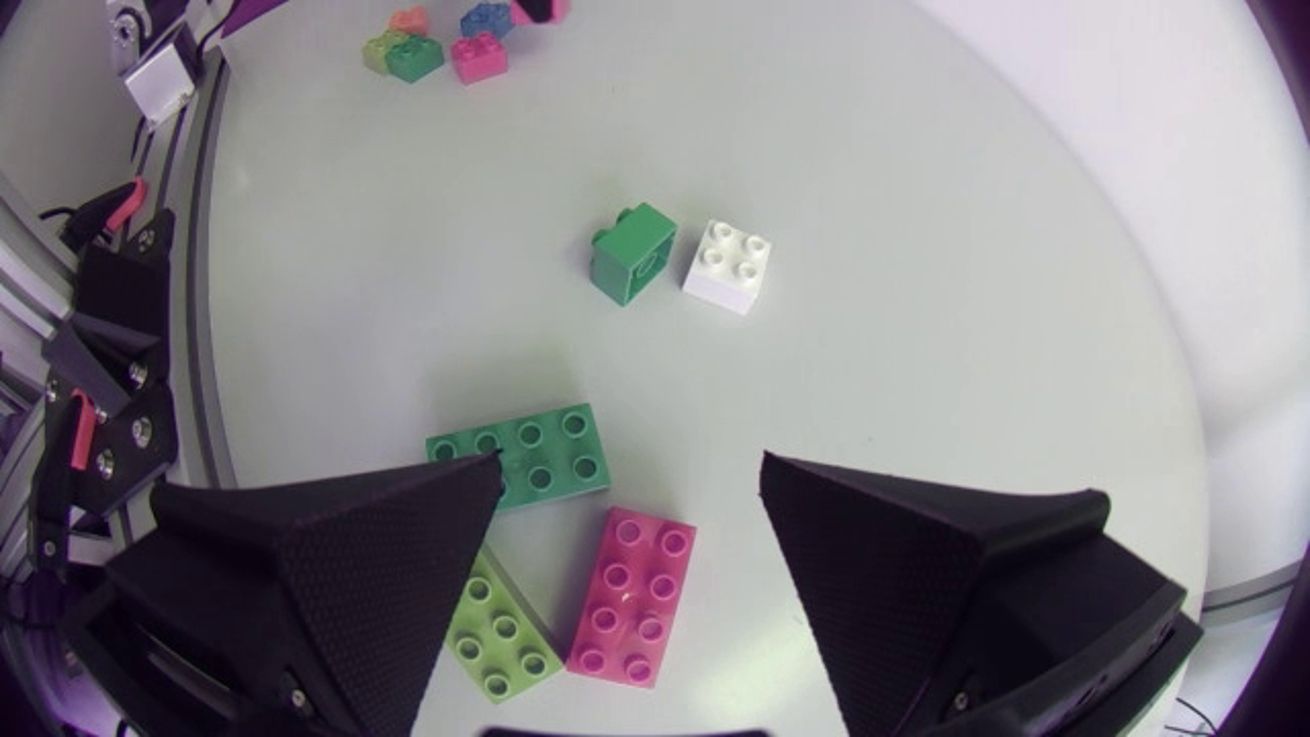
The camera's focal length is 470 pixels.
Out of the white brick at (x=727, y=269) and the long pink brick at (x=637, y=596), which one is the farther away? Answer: The white brick
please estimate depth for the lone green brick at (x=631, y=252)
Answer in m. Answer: 0.182 m
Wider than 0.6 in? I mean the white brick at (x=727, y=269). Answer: Yes
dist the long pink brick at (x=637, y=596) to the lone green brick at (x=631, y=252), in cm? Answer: 12.8 cm
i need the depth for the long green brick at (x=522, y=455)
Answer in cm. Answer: 15.7 cm
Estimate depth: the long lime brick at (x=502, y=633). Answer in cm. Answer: 13.1 cm
